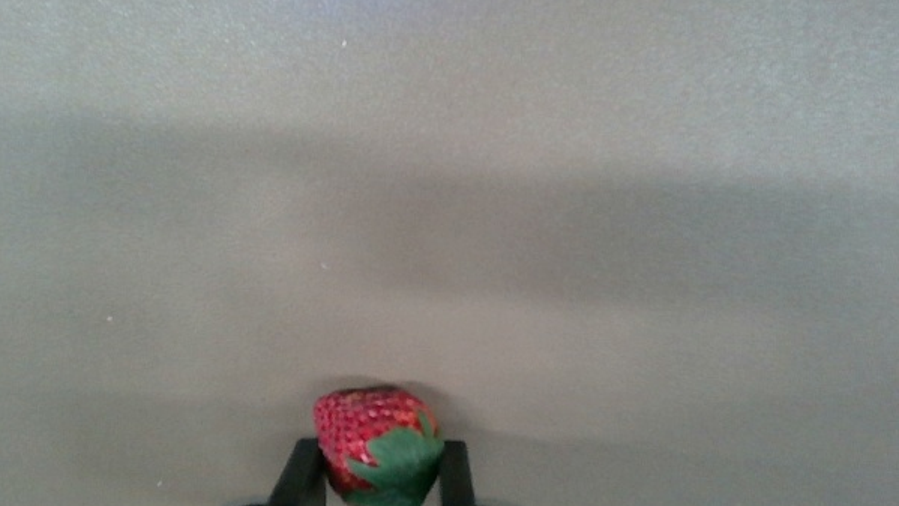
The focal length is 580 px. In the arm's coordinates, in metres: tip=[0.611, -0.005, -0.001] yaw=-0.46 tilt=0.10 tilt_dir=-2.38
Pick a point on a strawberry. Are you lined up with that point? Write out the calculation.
Strawberry: pixel (380, 442)
Spot straight below the gripper: (384, 475)
Gap right in the image ~ 0.000 m
Gap up in the image ~ 0.020 m
Image right, in the arm's axes = (cos(yaw), sin(yaw)) = (cos(-0.46), sin(-0.46)) = (0.896, -0.444)
Image up, in the arm's axes = (-sin(yaw), cos(yaw)) = (0.444, 0.896)
Move = gap right * image right + gap up * image up = 0.000 * (0.896, -0.444) + 0.020 * (0.444, 0.896) = (0.009, 0.018) m
Target = tip + move = (0.611, -0.005) + (0.009, 0.018) = (0.620, 0.013) m
Length of the move = sqrt(0.009**2 + 0.018**2) = 0.02012 m
Lined up (within 0.02 m)? 0.02012 >= 0.02, so no
